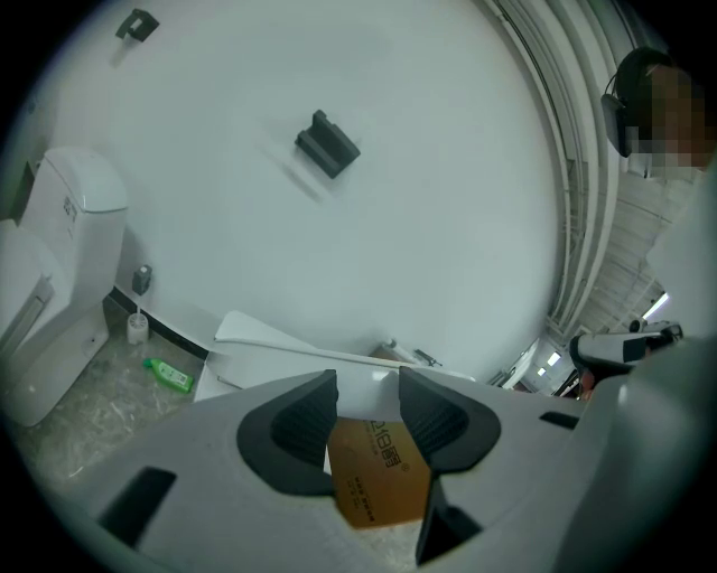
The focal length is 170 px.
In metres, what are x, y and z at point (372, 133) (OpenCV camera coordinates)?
(0.028, -0.510, 0.445)

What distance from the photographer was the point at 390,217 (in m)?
0.607

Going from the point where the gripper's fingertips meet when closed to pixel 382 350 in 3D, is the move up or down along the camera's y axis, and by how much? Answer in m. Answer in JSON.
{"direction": "down", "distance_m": 0.293}

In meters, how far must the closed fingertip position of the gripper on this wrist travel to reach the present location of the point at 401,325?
0.826

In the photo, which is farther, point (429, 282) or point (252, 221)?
point (429, 282)

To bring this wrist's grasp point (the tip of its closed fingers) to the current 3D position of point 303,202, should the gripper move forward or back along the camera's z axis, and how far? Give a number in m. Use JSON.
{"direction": "forward", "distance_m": 0.384}

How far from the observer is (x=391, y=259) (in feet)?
2.271

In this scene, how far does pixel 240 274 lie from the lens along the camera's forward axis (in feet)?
1.731

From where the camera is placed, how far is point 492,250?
2.838ft

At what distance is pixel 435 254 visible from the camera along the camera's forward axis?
75.0 cm

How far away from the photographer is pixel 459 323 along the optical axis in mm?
1093

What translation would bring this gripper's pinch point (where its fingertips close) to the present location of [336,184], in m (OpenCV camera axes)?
(-0.097, -0.391, 0.388)

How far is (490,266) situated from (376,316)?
794 mm

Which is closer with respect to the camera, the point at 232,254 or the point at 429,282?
the point at 232,254

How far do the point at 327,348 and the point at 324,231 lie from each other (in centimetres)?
57.1

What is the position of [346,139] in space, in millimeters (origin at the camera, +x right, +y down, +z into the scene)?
(-46, -400, 368)

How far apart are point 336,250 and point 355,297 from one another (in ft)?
0.739

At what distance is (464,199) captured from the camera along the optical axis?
658 mm

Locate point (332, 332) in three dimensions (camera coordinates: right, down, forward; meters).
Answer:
(-0.150, 0.219, 0.777)

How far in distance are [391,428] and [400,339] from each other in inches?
18.78

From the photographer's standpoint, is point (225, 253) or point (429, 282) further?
point (429, 282)

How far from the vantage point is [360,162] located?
0.485 meters

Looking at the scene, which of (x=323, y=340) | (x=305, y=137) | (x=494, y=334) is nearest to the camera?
(x=305, y=137)

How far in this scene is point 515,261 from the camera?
39.68 inches

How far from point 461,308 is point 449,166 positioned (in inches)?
32.64

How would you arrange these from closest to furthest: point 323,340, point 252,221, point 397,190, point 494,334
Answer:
point 252,221
point 397,190
point 323,340
point 494,334

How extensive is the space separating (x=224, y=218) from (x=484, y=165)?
3.612ft
